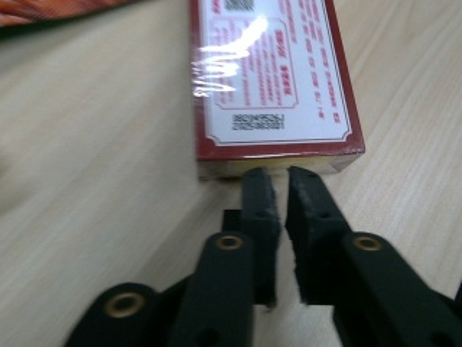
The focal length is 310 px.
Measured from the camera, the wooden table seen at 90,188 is 12.2 cm away.
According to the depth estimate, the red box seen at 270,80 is 11.0 cm from the camera.
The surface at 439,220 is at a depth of 12.8 cm.
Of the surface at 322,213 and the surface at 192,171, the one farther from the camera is the surface at 192,171.
